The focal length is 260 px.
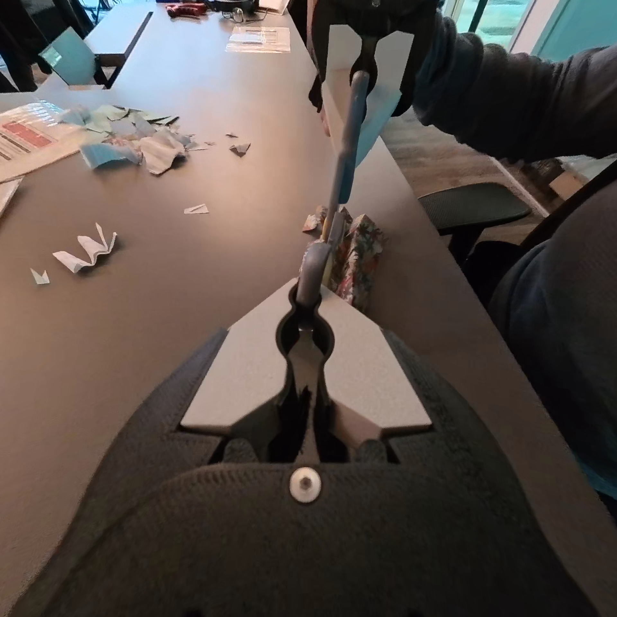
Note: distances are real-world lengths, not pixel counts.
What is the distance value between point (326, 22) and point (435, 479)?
28.3 cm

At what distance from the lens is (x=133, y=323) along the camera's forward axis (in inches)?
9.46

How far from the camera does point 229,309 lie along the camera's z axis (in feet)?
0.823

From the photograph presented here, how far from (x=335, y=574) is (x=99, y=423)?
0.228 meters

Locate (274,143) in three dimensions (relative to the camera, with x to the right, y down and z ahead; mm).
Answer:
(-54, -267, 420)

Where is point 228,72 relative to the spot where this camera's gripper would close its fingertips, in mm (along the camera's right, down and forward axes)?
(-237, -687, 617)

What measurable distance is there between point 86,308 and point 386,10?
0.349 m

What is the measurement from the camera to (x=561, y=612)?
0.124 ft

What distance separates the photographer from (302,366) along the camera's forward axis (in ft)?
0.732

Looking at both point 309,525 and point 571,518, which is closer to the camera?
point 309,525

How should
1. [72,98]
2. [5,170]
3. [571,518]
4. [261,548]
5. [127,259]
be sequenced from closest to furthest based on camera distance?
[261,548], [571,518], [127,259], [5,170], [72,98]

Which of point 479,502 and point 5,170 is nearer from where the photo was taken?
point 479,502

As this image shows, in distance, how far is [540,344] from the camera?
29.3cm

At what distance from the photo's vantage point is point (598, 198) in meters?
0.265

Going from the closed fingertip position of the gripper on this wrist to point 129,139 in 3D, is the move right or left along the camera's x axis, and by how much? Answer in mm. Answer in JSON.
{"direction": "left", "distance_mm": 285}

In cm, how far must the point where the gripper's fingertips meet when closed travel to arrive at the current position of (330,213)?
6.4

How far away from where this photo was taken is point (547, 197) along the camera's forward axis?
1672 millimetres

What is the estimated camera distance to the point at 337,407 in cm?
6.9

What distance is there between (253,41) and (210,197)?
1006 millimetres

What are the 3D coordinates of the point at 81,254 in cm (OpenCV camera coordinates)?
(-25.0, -5.9, 28.4)

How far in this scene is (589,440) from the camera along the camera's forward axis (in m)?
0.266

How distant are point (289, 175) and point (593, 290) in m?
0.364

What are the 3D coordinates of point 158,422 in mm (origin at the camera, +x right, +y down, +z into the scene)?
(-38, 28, 65)

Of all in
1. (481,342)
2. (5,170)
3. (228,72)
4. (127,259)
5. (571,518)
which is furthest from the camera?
(228,72)

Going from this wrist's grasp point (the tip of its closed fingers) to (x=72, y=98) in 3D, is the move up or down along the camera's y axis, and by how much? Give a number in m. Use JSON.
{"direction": "up", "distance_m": 0.382}

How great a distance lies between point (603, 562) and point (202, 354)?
10.61 inches
